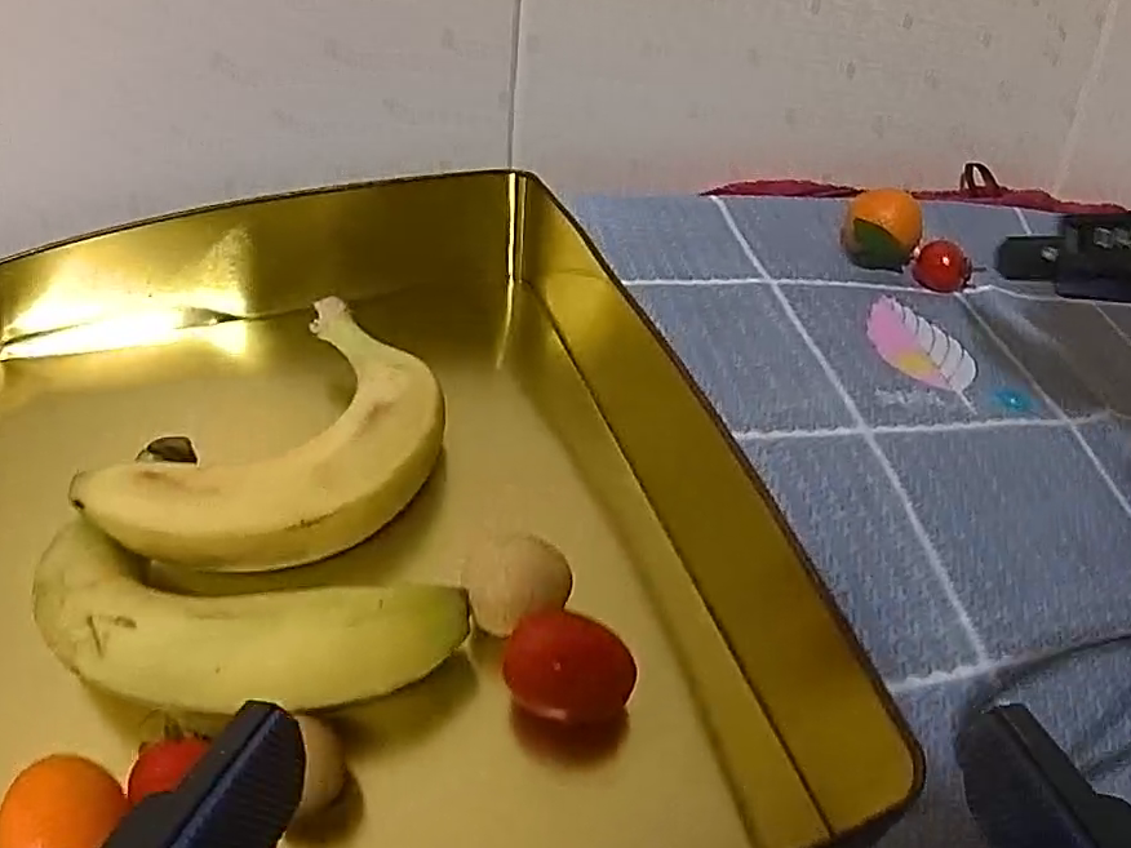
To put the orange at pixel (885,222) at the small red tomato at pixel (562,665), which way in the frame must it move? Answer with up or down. Down
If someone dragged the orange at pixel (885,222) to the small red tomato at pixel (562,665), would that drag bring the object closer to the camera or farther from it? Closer
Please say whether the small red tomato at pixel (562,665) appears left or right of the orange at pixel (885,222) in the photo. Left
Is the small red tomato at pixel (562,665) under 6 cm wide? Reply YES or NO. YES
